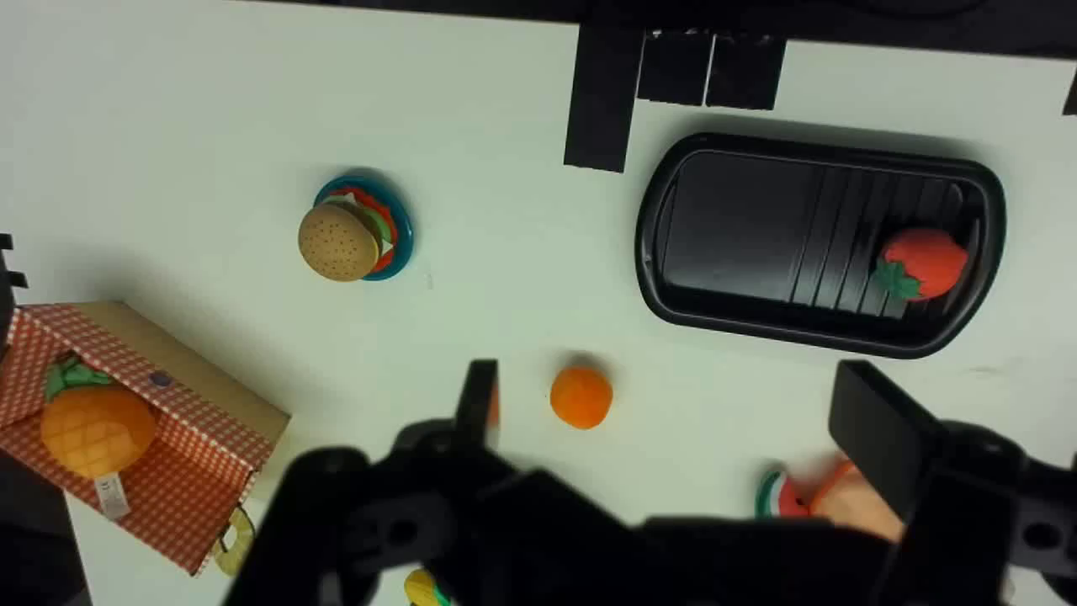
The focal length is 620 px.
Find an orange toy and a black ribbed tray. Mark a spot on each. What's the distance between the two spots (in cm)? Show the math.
Orange toy: at (581, 394), depth ≈ 54.2 cm
Black ribbed tray: at (771, 215), depth ≈ 48.9 cm
Offset across the image ≈ 20.9 cm
Depth offset = 54.2 - 48.9 = 5.3 cm
Distance = sqrt(offset across the image^2 + depth offset^2) = sqrt(20.9^2 + 5.3^2) = 21.6 cm
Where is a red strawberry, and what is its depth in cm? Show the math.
Pixel: (921, 259)
Edges: (892, 237), (946, 291)
Span in pixels = sqrt((946 - 892)^2 + (291 - 237)^2) = 76 px
Physical span ≈ 5.2 cm
Depth = focal length * physical span / span in pixels = 620 * 5.2 / 76 = 42.4 cm
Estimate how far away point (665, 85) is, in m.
0.47
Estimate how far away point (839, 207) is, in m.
0.48
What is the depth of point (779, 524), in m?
0.10
